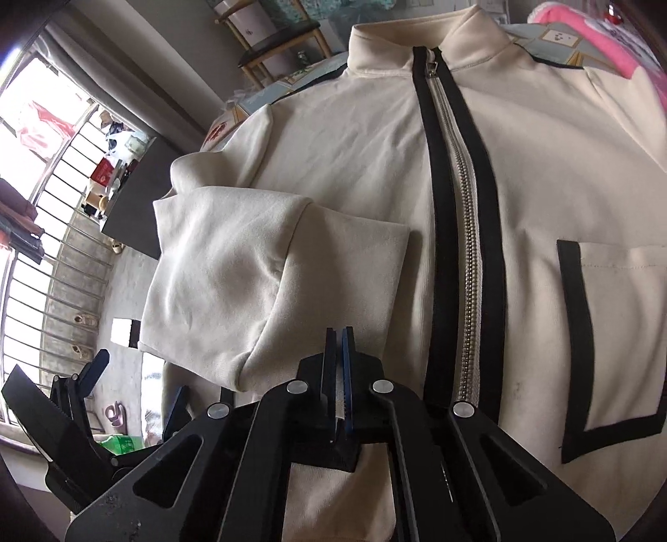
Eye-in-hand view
**Question:** How much distance separates the camera from the closed metal zipper at pixel [468, 249] in inches?
**Answer:** ~5 inches

**Question:** What's the distance from my viewpoint to the surface at [455, 152] in inches?
**Answer:** ~6 inches

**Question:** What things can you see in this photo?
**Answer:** A cream jacket with black trim, a black gripper, a chair, a curtain, window railings, hanging clothes and something pink are in view.

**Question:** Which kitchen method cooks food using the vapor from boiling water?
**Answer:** Steaming.

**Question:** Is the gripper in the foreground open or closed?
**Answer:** Closed, or nearly so.

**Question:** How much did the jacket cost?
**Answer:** I can't tell the jacket's price from a photo.

**Question:** What's the camera depth reading for the cream jacket at pixel [542, 166] in inches?
**Answer:** ~5 inches

